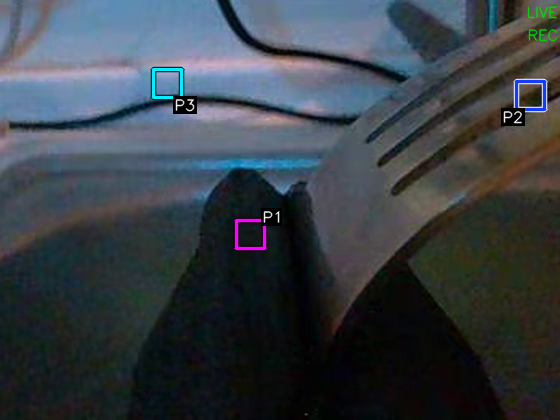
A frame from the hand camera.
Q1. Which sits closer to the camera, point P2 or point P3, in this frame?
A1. Point P2

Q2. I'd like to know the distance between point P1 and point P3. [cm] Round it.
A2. 32 centimeters

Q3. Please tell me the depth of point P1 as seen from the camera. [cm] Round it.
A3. 7 centimeters

